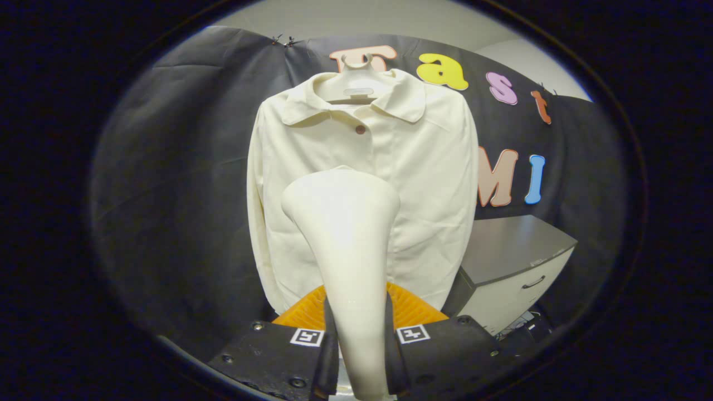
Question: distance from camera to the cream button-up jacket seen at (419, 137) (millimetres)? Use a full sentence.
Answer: From where the picture was taken, the cream button-up jacket seen at (419, 137) is about 244 mm away.

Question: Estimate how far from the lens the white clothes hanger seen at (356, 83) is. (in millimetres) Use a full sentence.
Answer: The white clothes hanger seen at (356, 83) sits 241 mm from the camera.

